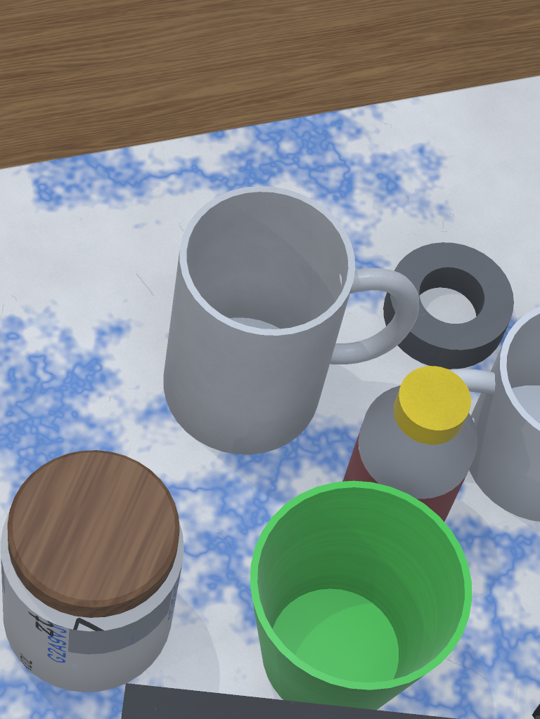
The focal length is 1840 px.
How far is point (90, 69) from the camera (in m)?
1.927
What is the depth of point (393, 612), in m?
0.813
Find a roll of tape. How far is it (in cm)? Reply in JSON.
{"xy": [467, 281], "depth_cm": 90.2}
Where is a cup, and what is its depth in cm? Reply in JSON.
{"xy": [356, 594], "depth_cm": 82.3}
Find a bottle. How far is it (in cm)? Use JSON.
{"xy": [418, 439], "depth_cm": 75.7}
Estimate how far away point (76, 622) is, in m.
0.722
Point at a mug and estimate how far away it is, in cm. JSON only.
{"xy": [268, 286], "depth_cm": 86.0}
